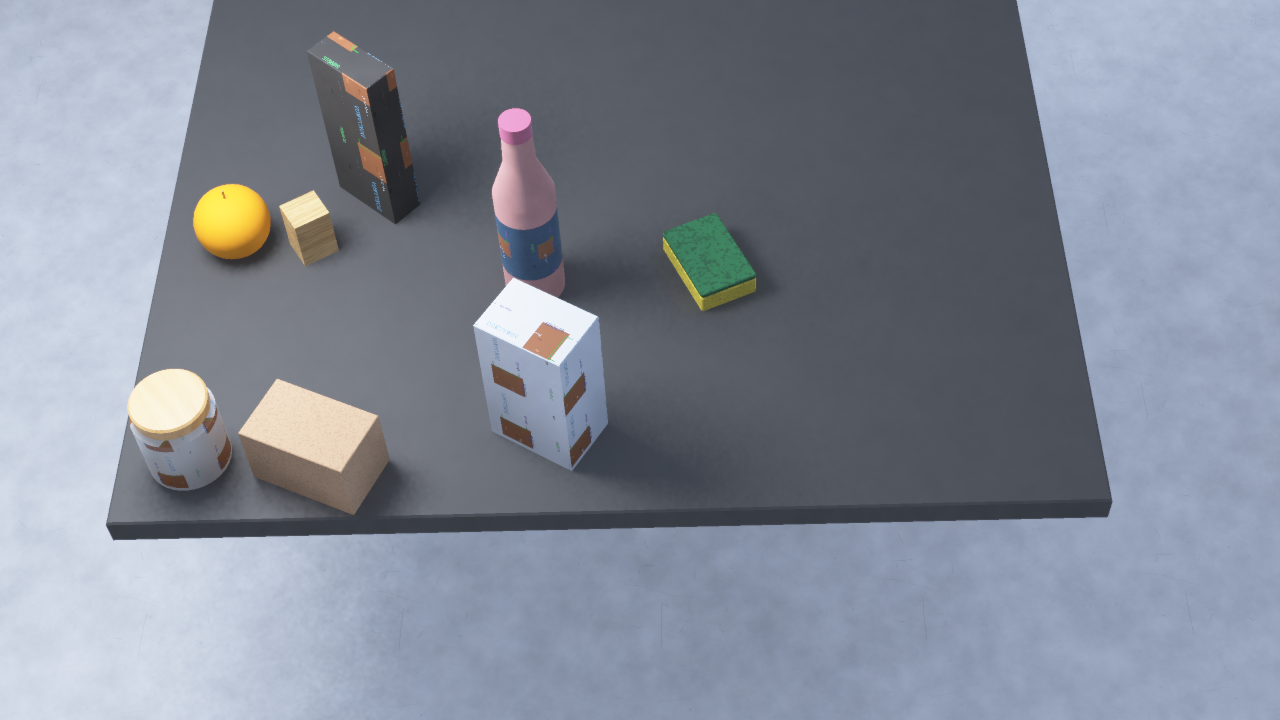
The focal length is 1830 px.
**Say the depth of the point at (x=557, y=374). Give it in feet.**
I'd say 5 ft.

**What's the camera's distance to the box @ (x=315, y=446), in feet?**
The camera is 5 ft from the box @ (x=315, y=446).

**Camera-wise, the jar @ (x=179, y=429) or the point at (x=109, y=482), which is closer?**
The jar @ (x=179, y=429) is nearer the lens.

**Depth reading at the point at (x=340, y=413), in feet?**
It's 5 ft away.

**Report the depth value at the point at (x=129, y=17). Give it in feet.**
It's 10 ft away.

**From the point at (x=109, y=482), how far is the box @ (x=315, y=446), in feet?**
That's roughly 3 ft.

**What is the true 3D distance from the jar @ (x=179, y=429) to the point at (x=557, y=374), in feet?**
Somewhere around 1 ft.

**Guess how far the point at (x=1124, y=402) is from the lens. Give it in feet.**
Maybe 8 ft.

